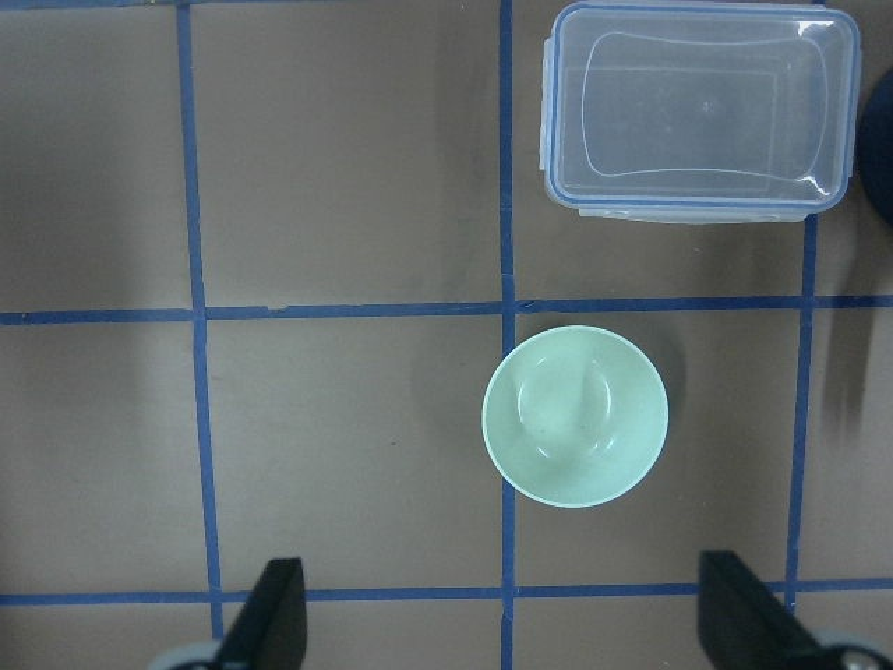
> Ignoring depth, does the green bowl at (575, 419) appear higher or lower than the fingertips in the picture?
higher
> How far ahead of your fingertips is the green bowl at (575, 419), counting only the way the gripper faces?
0.357 metres
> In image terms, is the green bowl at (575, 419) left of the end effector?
no
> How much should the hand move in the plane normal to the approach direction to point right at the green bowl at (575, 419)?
right: 0.088 metres and down: 0.043 metres
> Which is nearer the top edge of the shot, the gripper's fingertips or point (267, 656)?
the gripper's fingertips
